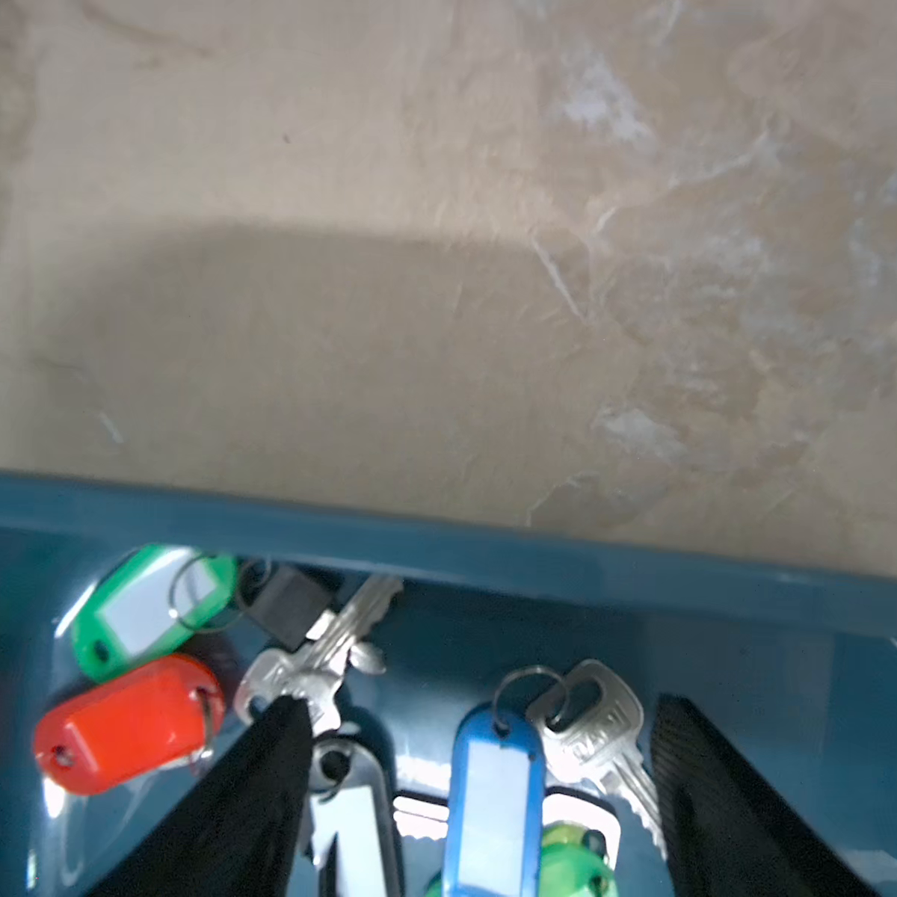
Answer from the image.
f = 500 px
Q: Please report the distance between the fingertips and the blue tag at pixel column 496, row 780. Reply in plain English.
A: The blue tag at pixel column 496, row 780 lies roughly 0.030 m from the fingertips.
Q: Sideways move to line up with the green-tagged key at pixel column 127, row 627, please. Reply in plain English.
A: To line the gripper up with the green-tagged key at pixel column 127, row 627, it needs to move 0.085 m left.
Q: Tell me the along-axis distance from the gripper's tips to the green-tagged key at pixel column 127, row 627. Reply in plain English.
A: Depth-wise, along the approach, the green-tagged key at pixel column 127, row 627 lies in front of the fingers by 0.026 m.
